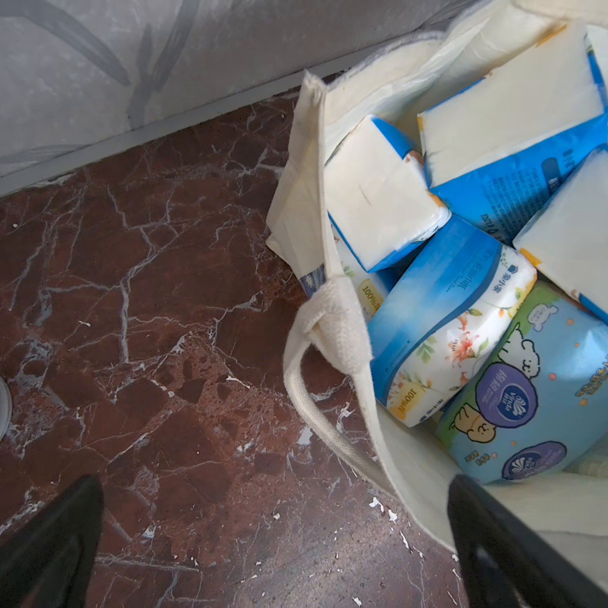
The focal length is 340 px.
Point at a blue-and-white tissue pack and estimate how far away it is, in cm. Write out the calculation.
Location: (508, 136)
Edge pixels: (487, 75), (556, 188)
Apparent size = sqrt((556 - 487)**2 + (188 - 75)**2) = 132 px
Real size ~ 7.9 cm
Distance = focal length * real size / apparent size = 340 * 7.9 / 132 = 20.3 cm
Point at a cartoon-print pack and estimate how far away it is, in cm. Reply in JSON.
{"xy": [562, 376], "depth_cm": 20.7}
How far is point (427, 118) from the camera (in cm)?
23.7
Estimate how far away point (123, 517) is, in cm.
32.3
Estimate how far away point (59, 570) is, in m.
0.080
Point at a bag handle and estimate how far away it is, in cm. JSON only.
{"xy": [329, 324], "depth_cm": 14.1}
